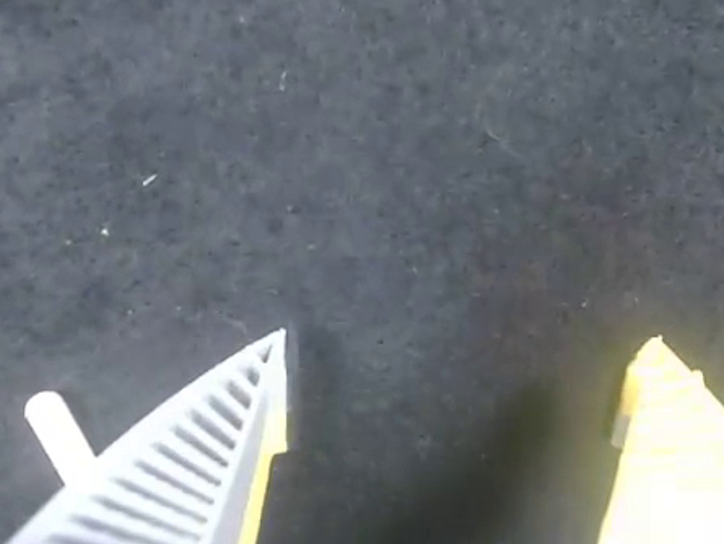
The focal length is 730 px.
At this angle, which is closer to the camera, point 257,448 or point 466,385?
point 257,448

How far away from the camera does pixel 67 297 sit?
0.13 meters

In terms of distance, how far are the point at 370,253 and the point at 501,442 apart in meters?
0.05

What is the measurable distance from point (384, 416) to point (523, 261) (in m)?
0.04

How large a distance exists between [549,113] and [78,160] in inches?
3.46

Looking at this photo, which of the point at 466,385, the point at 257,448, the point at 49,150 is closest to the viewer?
the point at 257,448

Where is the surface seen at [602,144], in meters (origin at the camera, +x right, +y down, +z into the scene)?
(0.049, -0.026, 0.147)

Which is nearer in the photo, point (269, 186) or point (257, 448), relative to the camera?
point (257, 448)

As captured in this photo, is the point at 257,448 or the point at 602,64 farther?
the point at 602,64

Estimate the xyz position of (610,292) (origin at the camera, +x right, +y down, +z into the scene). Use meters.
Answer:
(0.052, 0.004, 0.152)

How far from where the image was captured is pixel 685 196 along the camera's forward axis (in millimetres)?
152

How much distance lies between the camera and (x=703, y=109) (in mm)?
149

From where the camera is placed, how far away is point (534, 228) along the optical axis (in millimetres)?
147

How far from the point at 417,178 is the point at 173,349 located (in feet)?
0.18

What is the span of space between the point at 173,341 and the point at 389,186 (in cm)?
5.0

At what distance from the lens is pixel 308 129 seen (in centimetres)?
13.6

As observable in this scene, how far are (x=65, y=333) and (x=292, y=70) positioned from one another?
0.06 meters

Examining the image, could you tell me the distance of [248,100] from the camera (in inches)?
5.23

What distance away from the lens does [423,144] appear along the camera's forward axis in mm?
140

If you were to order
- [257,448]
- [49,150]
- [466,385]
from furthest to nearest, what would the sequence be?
[466,385] > [49,150] > [257,448]

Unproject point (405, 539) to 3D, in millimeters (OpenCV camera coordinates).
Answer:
(9, 55, 152)

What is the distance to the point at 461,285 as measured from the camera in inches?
5.73

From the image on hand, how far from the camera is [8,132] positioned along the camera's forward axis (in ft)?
0.42
